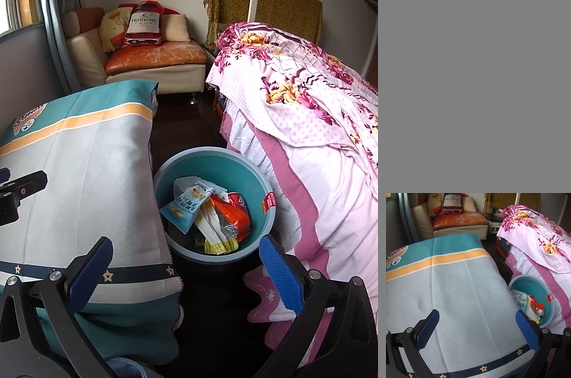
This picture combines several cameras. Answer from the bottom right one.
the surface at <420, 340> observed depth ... 6.0 cm
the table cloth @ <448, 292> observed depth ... 24.1 cm
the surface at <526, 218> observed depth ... 49.0 cm
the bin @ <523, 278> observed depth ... 38.3 cm
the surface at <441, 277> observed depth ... 26.7 cm
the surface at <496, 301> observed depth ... 23.7 cm
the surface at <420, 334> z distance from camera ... 6.3 cm
